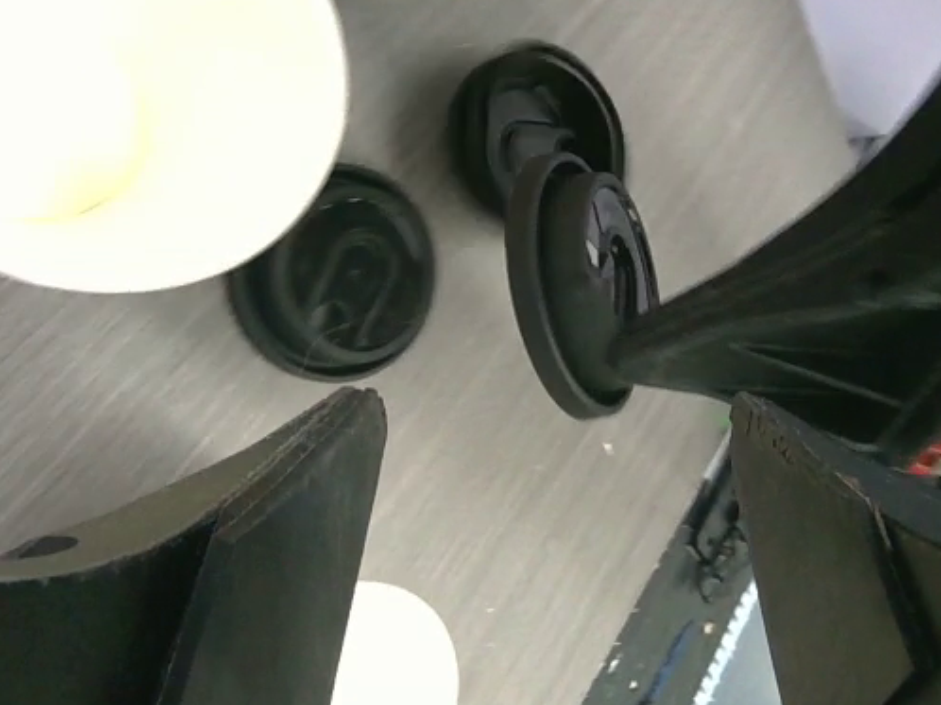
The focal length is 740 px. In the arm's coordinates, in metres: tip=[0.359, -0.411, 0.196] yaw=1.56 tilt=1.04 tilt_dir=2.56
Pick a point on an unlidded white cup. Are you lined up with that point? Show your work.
Unlidded white cup: at (80, 91)
Spot straight below the gripper: (234, 338)
Offset right in the image ≈ -0.053 m
Offset up in the image ≈ 0.079 m
Image right, in the arm's axes = (cos(yaw), sin(yaw)) = (cos(1.56), sin(1.56)) = (0.011, 1.000)
Image up, in the arm's axes = (-sin(yaw), cos(yaw)) = (-1.000, 0.011)
Move = offset right × image right + offset up × image up = -0.053 × (0.011, 1.000) + 0.079 × (-1.000, 0.011) = (-0.080, -0.052) m
Goal = tip + move = (0.359, -0.411) + (-0.080, -0.052) = (0.279, -0.463) m
Distance to move = √((-0.080)² + (-0.052)²) = 0.095 m
Lined up (within 0.02 m)? 0.095 ≥ 0.02, so no
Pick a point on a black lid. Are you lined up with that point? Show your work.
Black lid: at (331, 303)
Spot straight below the gripper: (234, 338)
Offset right in the image ≈ 0.030 m
Offset up in the image ≈ 0.013 m
Image right, in the arm's axes = (cos(yaw), sin(yaw)) = (cos(1.56), sin(1.56)) = (0.011, 1.000)
Image up, in the arm's axes = (-sin(yaw), cos(yaw)) = (-1.000, 0.011)
Move = offset right × image right + offset up × image up = 0.030 × (0.011, 1.000) + 0.013 × (-1.000, 0.011) = (-0.013, 0.030) m
Goal = tip + move = (0.359, -0.411) + (-0.013, 0.030) = (0.346, -0.381) m
Distance to move = √((-0.013)² + 0.030²) = 0.033 m
Lined up (within 0.02 m)? 0.033 ≥ 0.02, so no
